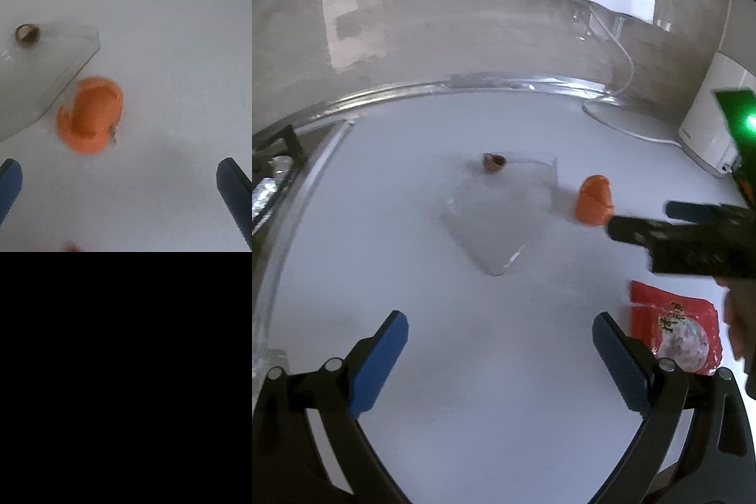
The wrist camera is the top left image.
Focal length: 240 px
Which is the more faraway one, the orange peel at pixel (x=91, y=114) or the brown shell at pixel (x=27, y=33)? the brown shell
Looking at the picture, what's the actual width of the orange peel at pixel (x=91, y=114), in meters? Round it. 0.03 meters
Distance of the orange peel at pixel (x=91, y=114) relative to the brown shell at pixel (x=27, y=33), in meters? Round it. 0.12 meters
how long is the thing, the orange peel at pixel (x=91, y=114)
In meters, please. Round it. 0.05 meters
